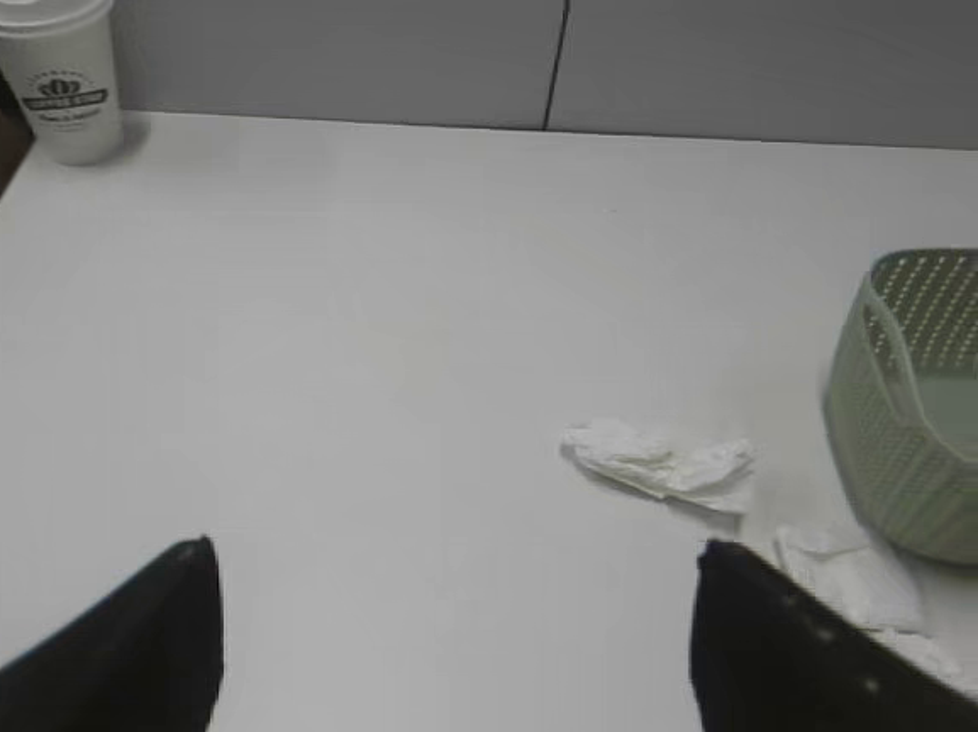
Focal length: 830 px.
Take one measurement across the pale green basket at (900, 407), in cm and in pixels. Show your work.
Actual size: about 15.8 cm
Edge pixels: (901, 253), (901, 546)
Size in the image = 546 - 253 = 293 px
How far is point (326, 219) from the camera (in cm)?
56.6
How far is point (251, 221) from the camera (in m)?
0.557
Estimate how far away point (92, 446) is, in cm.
43.8
